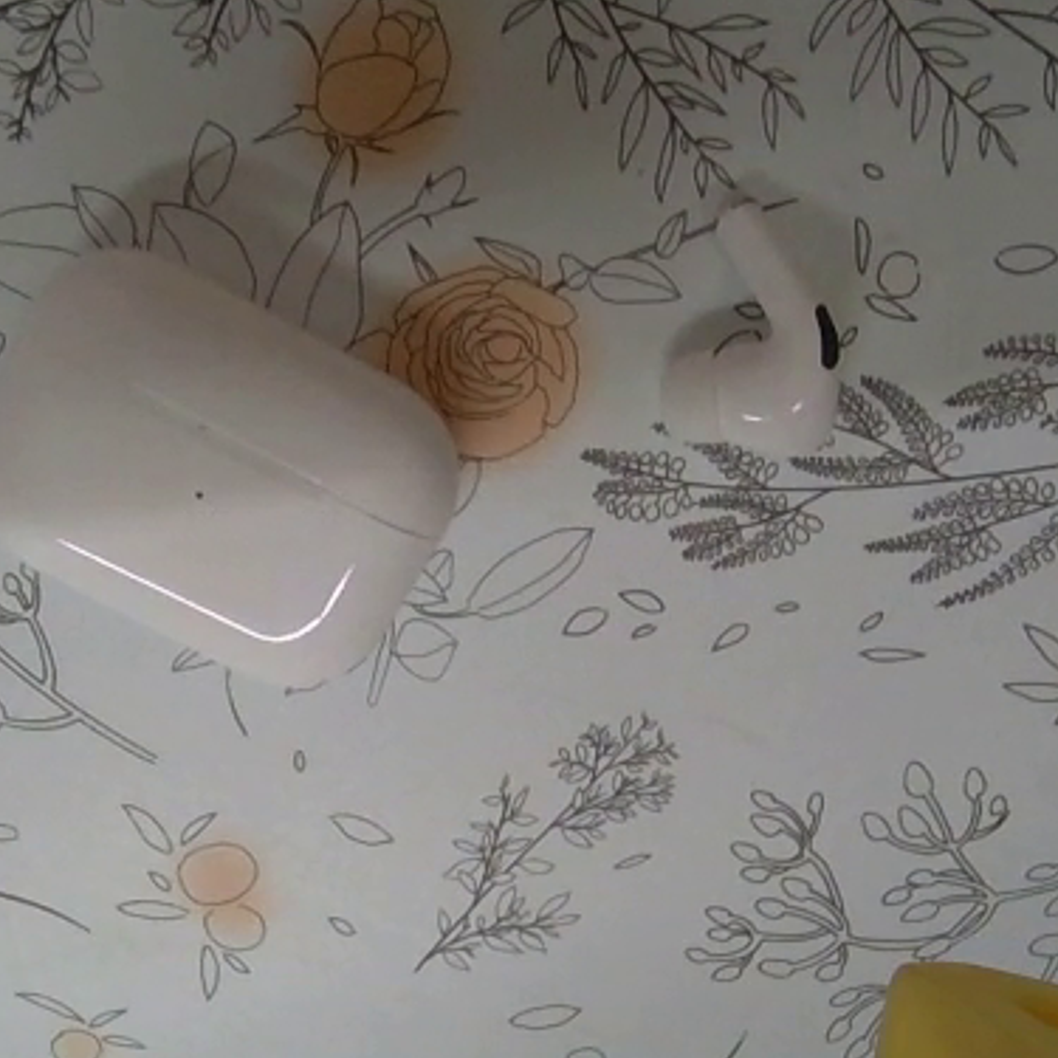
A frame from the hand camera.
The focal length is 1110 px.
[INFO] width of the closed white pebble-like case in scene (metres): 0.043
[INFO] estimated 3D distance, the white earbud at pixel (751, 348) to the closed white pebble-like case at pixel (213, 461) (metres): 0.072
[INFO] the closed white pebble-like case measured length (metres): 0.060
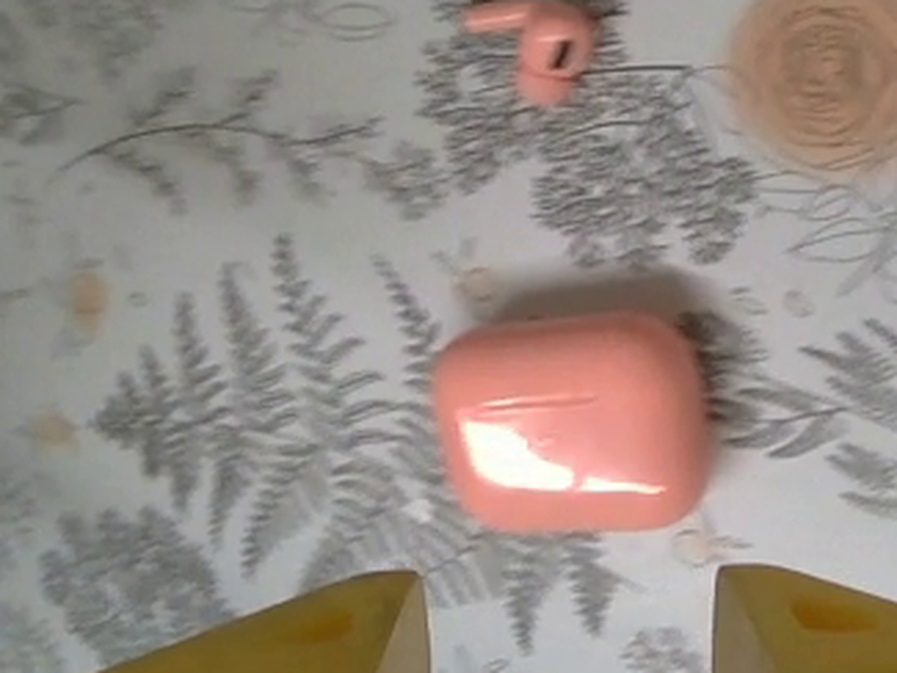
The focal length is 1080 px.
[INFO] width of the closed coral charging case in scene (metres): 0.058
